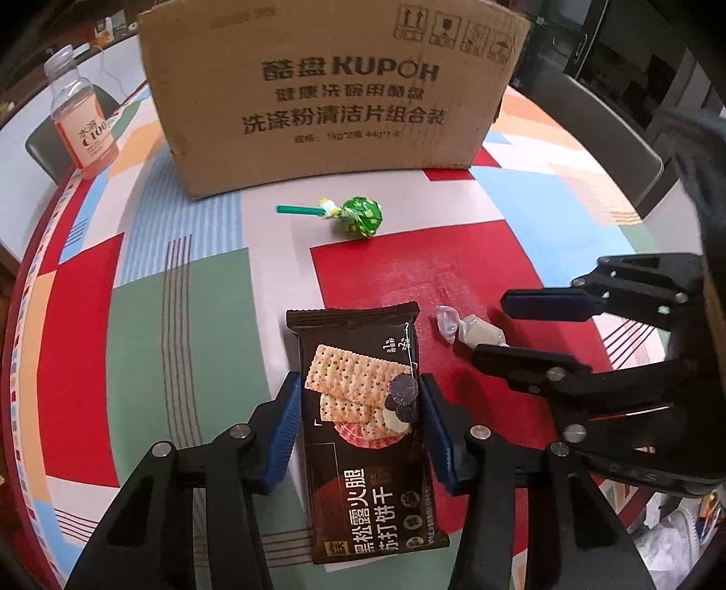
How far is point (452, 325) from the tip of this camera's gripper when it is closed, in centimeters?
5.7

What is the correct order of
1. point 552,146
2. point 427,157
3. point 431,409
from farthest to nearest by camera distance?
1. point 552,146
2. point 427,157
3. point 431,409

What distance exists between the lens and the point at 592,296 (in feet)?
0.336

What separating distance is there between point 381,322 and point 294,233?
84mm

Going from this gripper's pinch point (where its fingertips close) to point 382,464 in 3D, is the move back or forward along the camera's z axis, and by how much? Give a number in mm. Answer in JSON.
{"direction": "back", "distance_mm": 31}

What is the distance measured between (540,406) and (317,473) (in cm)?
12.8

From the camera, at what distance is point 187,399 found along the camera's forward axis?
0.390ft

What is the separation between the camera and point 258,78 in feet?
0.344

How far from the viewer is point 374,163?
0.188 m

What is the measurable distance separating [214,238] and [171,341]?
0.072m

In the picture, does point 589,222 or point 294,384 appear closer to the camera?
point 294,384

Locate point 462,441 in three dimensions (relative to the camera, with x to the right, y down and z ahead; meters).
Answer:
(0.031, 0.041, 0.075)

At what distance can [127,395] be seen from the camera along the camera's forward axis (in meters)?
0.113

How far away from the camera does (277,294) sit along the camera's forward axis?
149 millimetres

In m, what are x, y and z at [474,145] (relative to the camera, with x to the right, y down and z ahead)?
(0.093, -0.132, 0.183)

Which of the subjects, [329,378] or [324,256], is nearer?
[329,378]

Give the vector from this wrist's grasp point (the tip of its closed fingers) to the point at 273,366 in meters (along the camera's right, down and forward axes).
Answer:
(-0.042, -0.006, 0.001)

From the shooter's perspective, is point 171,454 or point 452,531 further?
point 452,531

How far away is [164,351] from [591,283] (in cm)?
23.3

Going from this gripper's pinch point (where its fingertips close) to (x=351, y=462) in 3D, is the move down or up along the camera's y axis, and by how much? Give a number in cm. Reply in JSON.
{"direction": "down", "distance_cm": 2.7}

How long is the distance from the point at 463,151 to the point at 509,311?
0.135 m

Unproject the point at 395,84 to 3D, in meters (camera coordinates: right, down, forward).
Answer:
(0.022, -0.135, 0.128)

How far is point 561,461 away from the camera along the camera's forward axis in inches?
2.22

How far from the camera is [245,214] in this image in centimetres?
17.1

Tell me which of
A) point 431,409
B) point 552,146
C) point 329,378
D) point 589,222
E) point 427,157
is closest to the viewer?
point 431,409

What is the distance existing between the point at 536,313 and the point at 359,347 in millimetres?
100

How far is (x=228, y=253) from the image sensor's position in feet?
0.517
